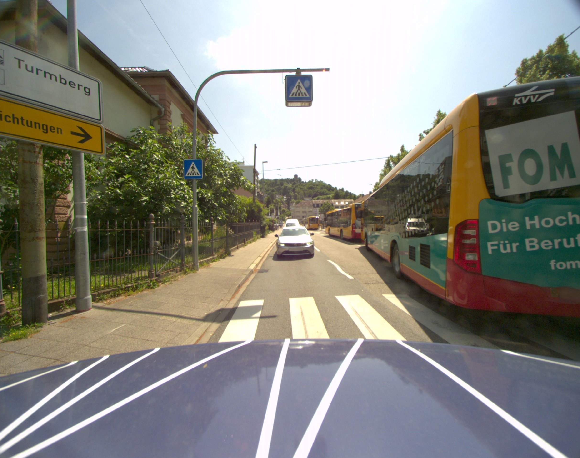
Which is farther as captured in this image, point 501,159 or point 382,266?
point 382,266

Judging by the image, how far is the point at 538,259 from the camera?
2438mm

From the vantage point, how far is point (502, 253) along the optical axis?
252cm

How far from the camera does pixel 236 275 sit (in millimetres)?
7052

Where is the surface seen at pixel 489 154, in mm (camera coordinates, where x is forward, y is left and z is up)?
(2509, -2266, 850)

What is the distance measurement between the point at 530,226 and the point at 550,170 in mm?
645

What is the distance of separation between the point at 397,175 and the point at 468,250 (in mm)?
3428

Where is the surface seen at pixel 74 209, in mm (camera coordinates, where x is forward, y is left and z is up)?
(3460, 3501, 311)

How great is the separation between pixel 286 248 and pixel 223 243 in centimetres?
286

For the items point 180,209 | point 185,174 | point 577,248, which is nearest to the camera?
point 577,248

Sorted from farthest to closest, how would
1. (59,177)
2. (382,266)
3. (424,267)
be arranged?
1. (382,266)
2. (59,177)
3. (424,267)

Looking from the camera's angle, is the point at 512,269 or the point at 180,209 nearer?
the point at 512,269

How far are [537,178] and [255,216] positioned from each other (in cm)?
2173

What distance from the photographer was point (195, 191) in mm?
9185

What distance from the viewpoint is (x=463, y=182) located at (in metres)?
2.68

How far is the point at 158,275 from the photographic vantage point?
5.75 m

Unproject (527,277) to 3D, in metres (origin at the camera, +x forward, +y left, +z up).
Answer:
(2.45, -2.65, -0.54)

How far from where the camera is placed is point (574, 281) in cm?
236

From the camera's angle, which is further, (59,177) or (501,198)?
(59,177)

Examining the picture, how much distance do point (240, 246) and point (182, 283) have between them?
296 inches

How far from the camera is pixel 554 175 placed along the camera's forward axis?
2.40 meters

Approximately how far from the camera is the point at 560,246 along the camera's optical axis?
240 centimetres

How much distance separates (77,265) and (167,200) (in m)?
5.89
